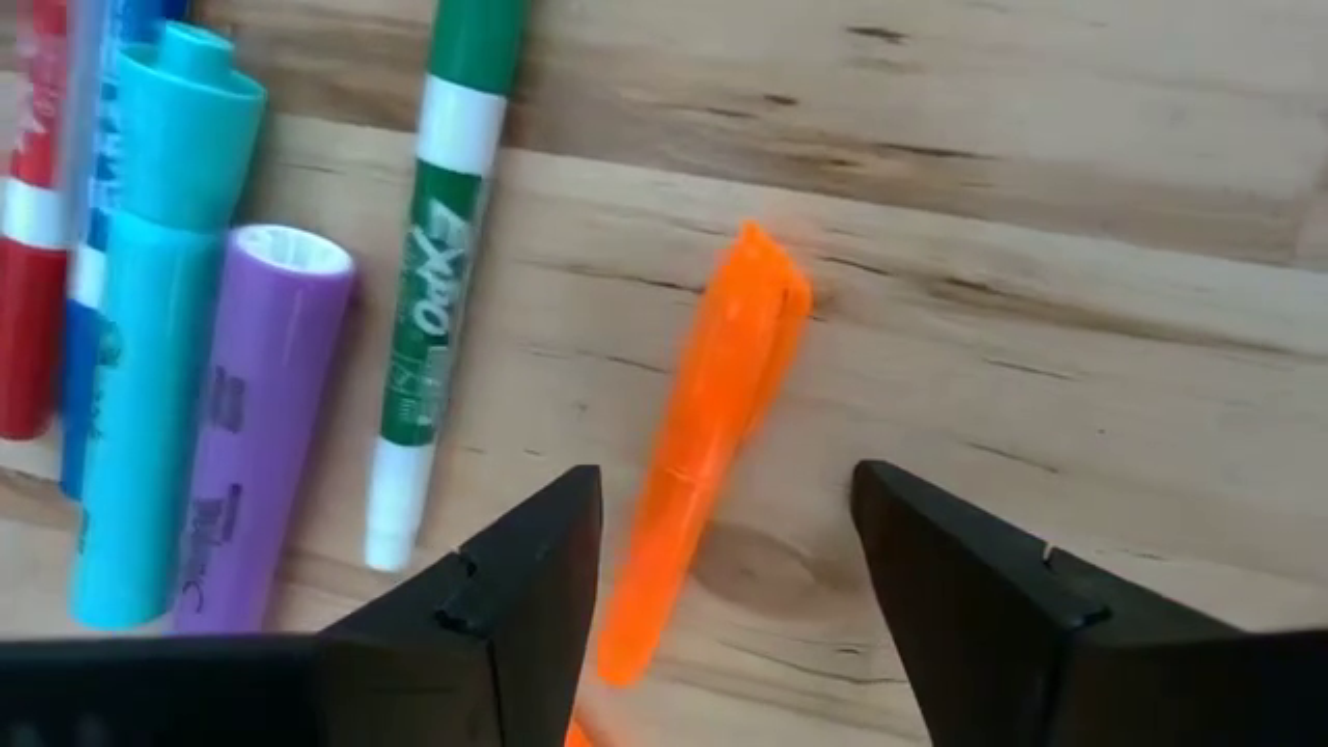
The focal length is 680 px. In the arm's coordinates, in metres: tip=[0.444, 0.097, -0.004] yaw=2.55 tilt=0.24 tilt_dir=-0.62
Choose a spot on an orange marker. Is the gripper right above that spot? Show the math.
Orange marker: at (696, 445)
Where the gripper would land: (743, 476)
Offset right in the image ≈ -0.006 m
Offset up in the image ≈ 0.008 m
Image right, in the arm's axes = (cos(yaw), sin(yaw)) = (cos(2.55), sin(2.55)) = (-0.830, 0.558)
Image up, in the arm's axes = (-sin(yaw), cos(yaw)) = (-0.558, -0.830)
Move = offset right * image right + offset up * image up = -0.006 * (-0.830, 0.558) + 0.008 * (-0.558, -0.830) = (0.001, -0.010) m
Target = tip + move = (0.444, 0.097) + (0.001, -0.010) = (0.445, 0.087) m
Length of the move = sqrt(0.001^2 + (-0.010)^2) = 0.010 m
Lined up (within 0.02 m)? 0.010 < 0.02, so yes
